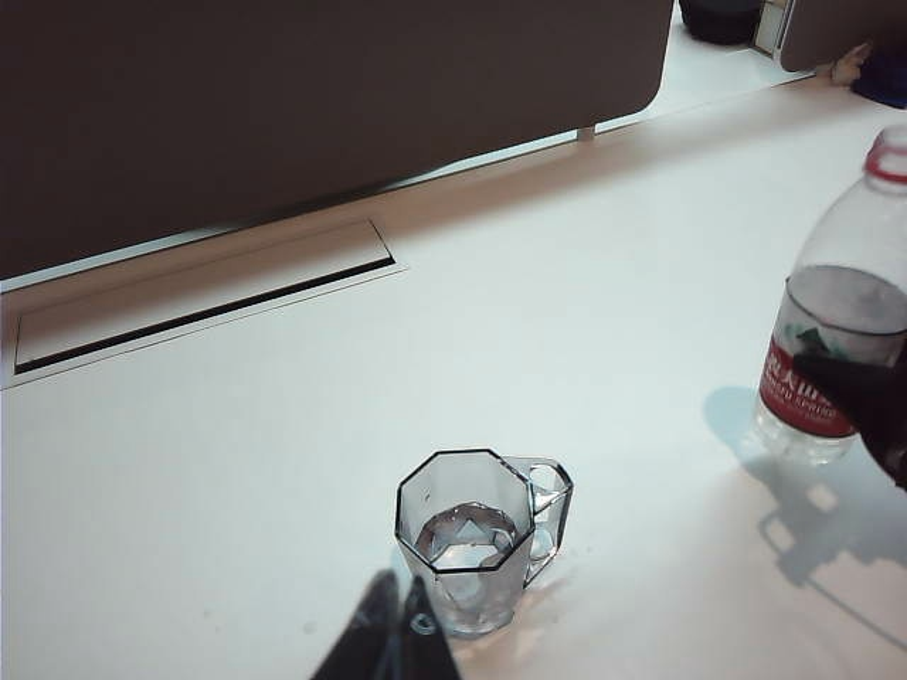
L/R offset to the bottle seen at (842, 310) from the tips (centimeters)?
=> Right 22.1 centimeters
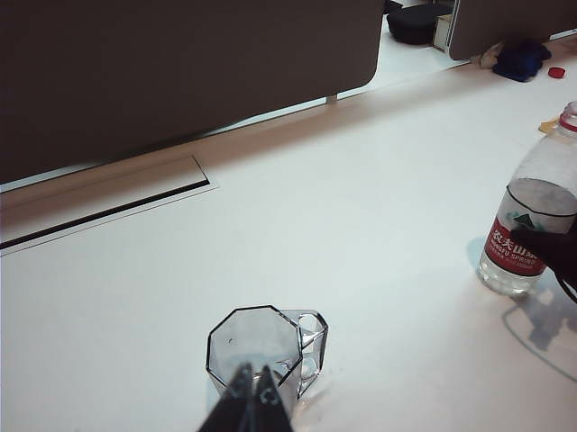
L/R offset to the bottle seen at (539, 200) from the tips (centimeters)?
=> Right 23.9 centimeters
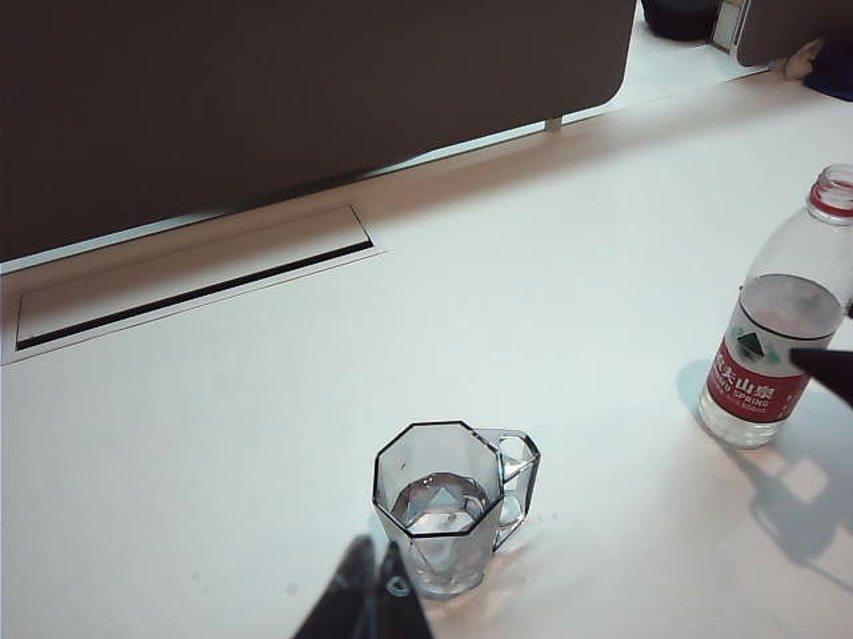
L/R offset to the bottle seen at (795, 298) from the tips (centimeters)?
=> Right 22.8 centimeters
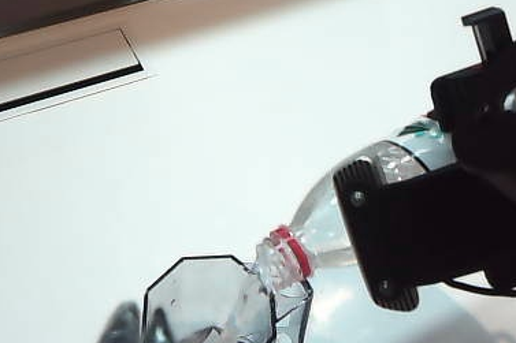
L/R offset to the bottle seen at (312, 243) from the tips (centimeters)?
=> Right 6.9 centimeters
